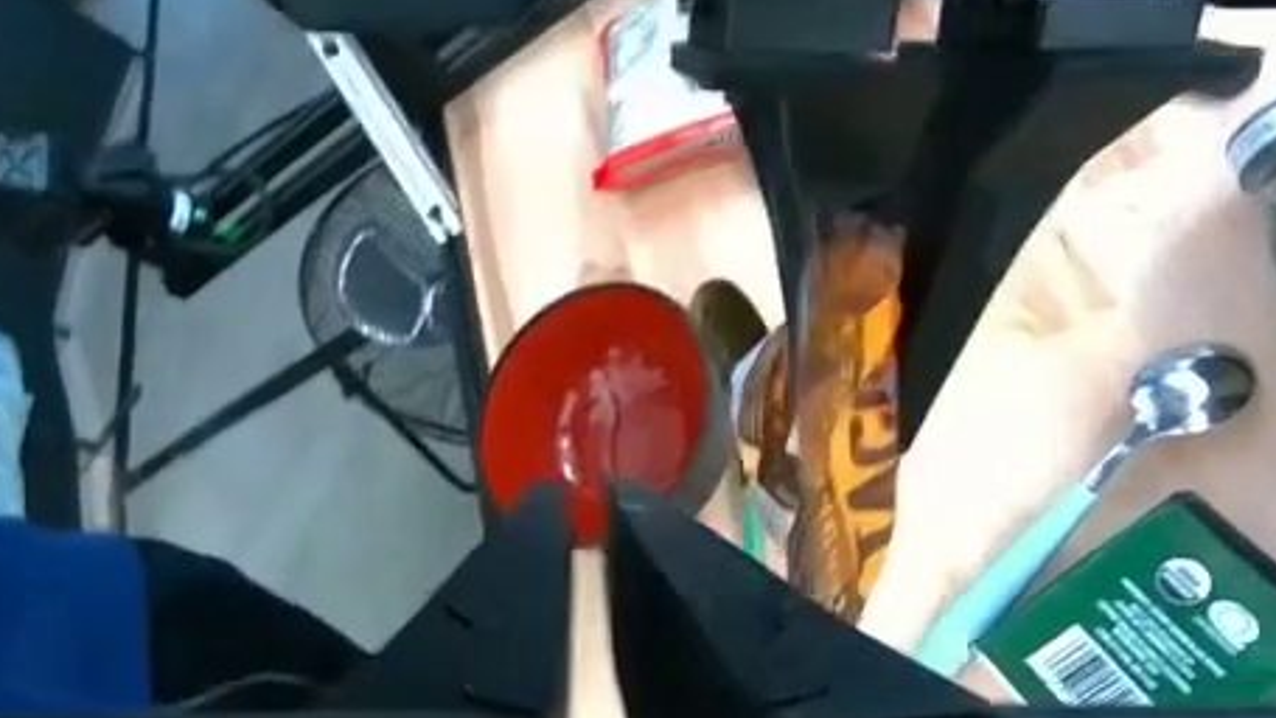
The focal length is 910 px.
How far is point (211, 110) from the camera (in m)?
2.726
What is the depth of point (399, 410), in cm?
140.3
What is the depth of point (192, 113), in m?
2.801
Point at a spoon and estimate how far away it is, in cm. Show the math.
Location: (1196, 382)
Opposite edges: (925, 635), (1232, 352)
Span in pixels = √((1232 - 925)² + (635 - 352)²) = 418 px
True span ≈ 13.9 cm
Depth = focal length · true span / span in pixels = 910 · 13.9 / 418 = 30.3 cm
